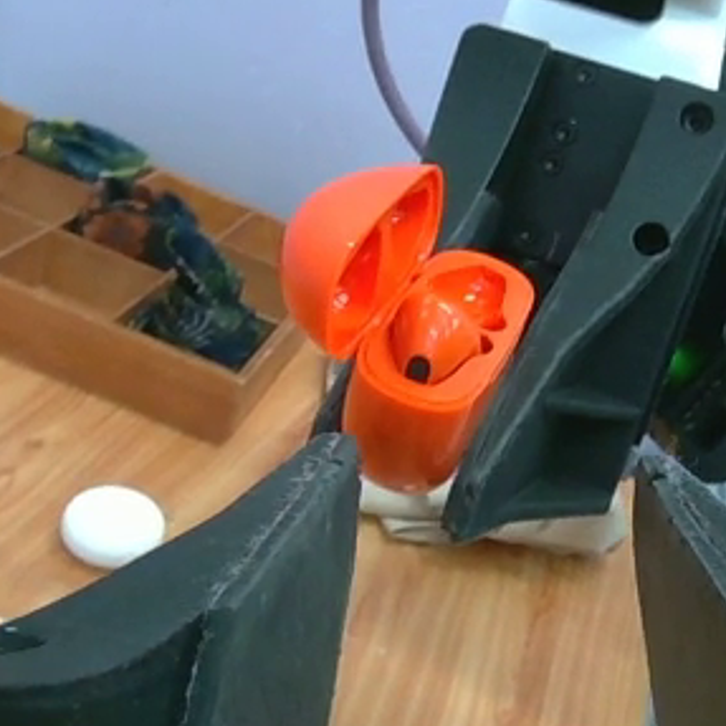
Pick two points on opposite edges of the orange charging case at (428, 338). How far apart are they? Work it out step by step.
Physical size ≈ 4.6 cm
Opposite edges: (353, 174), (472, 434)
Size in pixels = sqrt((472 - 353)^2 + (434 - 174)^2) = 286 px
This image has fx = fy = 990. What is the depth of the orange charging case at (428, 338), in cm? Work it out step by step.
Distance = focal length * physical size / size in pixels = 990 * 4.6 / 286 = 15.9 cm
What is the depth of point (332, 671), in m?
0.13
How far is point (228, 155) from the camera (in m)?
0.85
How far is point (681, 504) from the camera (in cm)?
11.7
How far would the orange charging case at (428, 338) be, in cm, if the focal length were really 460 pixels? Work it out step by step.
Distance = focal length * physical size / size in pixels = 460 * 4.6 / 286 = 7.4 cm
